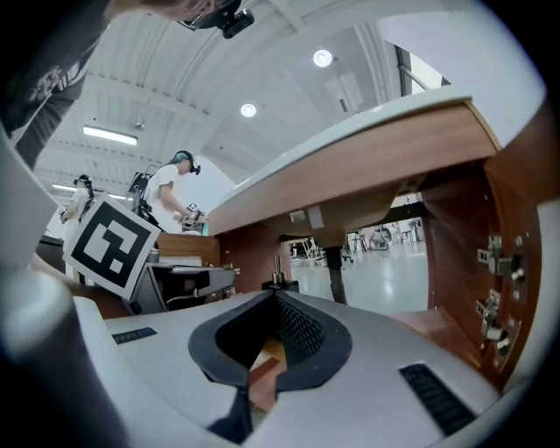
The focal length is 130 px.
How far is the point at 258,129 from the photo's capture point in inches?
201.34

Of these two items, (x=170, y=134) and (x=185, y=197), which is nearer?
(x=170, y=134)

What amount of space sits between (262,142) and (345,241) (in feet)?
22.750

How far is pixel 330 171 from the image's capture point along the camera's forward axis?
150mm

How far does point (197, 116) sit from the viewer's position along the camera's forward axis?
162.9 cm

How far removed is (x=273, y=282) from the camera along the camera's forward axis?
0.934 ft

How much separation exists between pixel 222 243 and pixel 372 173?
391mm

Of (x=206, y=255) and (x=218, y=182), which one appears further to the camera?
(x=218, y=182)

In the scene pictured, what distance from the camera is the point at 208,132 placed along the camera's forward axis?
1.883m

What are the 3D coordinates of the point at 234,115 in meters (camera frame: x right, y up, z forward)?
(-1.746, 4.443, 4.271)

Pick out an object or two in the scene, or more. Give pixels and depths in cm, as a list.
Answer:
- small dark fitting (276, 282): 27.8 cm

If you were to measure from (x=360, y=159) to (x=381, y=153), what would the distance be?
23 mm

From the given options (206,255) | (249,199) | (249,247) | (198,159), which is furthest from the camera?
(198,159)

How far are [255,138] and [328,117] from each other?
342.9 cm

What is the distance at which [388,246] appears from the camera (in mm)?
3148

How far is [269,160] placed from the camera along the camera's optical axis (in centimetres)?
708.1

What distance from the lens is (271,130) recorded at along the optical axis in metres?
5.201

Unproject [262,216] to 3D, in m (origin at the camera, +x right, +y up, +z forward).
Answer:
(-0.025, 0.015, 0.221)
